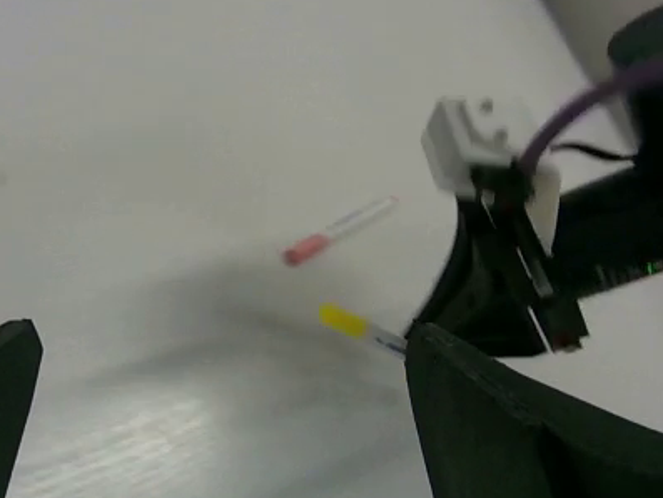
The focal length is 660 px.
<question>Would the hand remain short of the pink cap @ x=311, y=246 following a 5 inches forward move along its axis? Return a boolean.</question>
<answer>True</answer>
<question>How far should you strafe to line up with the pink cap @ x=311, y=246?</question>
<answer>Best guess: 6 centimeters to the right.</answer>
